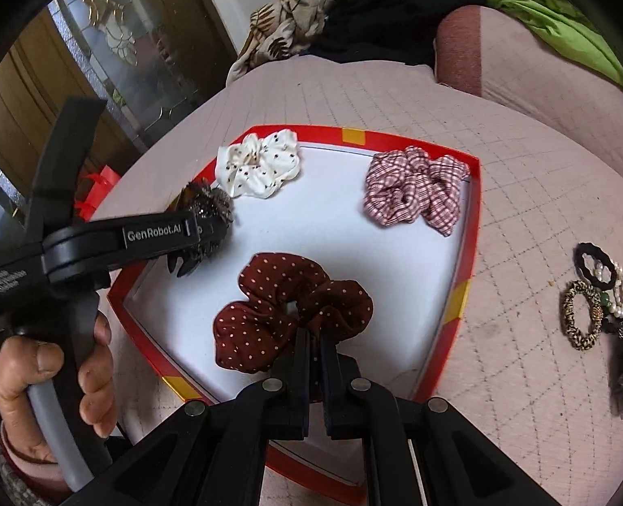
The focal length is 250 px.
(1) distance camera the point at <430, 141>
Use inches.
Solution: 10
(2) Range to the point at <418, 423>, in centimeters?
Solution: 6
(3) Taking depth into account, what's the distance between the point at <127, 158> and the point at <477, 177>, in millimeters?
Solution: 1002
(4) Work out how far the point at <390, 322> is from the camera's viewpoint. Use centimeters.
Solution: 15
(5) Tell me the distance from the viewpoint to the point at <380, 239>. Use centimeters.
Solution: 18
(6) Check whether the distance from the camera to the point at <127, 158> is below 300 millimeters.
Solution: no
